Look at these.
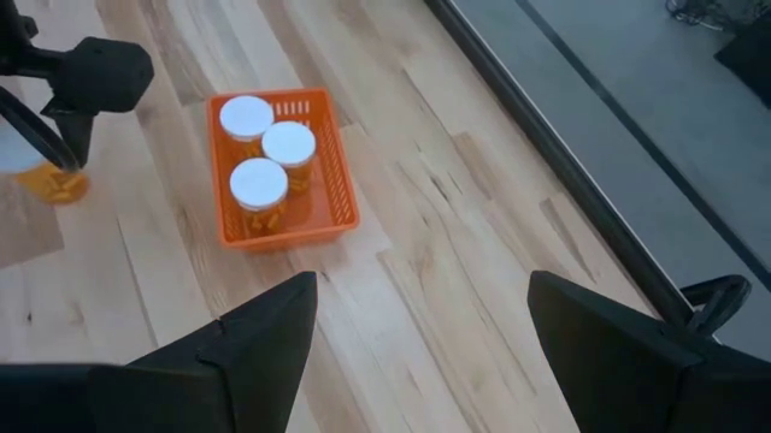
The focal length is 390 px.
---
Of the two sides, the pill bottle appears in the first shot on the left.
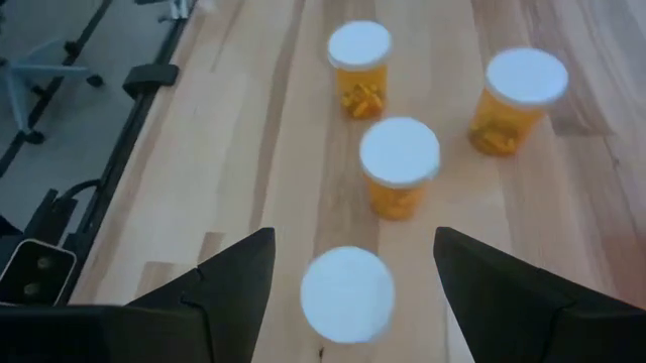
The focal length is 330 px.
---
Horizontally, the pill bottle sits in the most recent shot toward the right.
